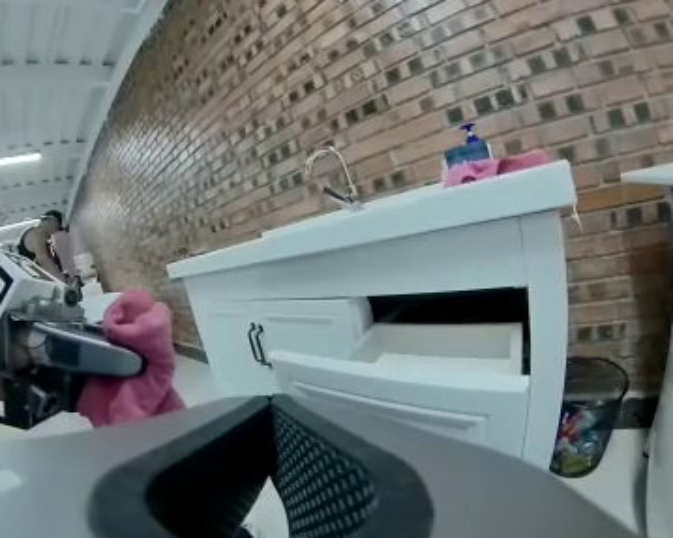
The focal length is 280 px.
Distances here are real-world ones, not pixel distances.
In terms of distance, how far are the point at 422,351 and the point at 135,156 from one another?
8.003ft

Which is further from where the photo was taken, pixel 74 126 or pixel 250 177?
pixel 74 126

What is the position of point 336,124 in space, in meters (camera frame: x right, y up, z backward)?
(0.014, 0.495, -0.918)

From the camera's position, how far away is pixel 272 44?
93.3cm

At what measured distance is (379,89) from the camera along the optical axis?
80.8 cm

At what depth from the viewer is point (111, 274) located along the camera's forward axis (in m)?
3.128

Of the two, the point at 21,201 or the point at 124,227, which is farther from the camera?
the point at 21,201

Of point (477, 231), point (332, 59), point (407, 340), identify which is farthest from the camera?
point (332, 59)

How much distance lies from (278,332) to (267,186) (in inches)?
29.38

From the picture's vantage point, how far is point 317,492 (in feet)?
0.244

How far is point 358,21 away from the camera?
755 mm

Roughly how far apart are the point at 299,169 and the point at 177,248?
4.005 feet

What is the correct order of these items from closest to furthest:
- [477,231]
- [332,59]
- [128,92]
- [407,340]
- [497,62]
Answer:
[477,231]
[407,340]
[497,62]
[332,59]
[128,92]

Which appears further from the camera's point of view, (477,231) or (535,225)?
(477,231)

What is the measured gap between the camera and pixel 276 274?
59.6cm

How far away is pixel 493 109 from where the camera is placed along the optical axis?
0.672m

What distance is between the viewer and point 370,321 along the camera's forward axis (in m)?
0.561

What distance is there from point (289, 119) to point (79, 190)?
479.5 centimetres

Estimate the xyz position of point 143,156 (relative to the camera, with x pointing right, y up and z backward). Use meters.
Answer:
(-1.448, 0.878, -1.744)

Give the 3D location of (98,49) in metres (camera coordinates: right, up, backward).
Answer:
(-2.052, 2.044, -1.571)

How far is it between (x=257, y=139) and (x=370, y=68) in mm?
561

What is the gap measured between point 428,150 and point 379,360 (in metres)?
0.613

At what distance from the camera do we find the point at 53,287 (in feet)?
0.613
